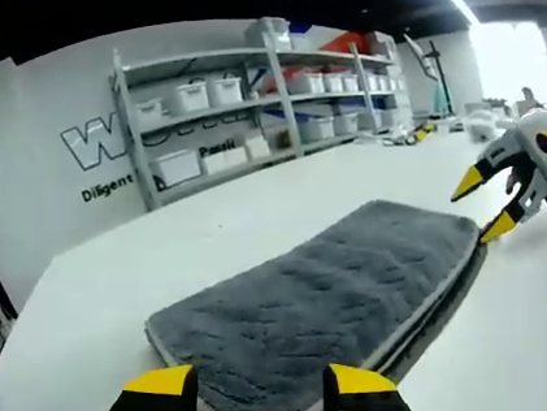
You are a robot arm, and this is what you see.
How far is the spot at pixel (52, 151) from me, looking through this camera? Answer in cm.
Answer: 201.5 centimetres
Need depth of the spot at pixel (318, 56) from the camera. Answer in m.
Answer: 3.275 metres
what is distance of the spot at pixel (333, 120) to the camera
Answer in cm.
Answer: 346.8 centimetres
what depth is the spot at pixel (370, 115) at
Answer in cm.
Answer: 375.6 centimetres
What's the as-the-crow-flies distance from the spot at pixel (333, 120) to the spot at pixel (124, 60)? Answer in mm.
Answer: 2636 millimetres
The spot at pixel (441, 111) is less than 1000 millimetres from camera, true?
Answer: no
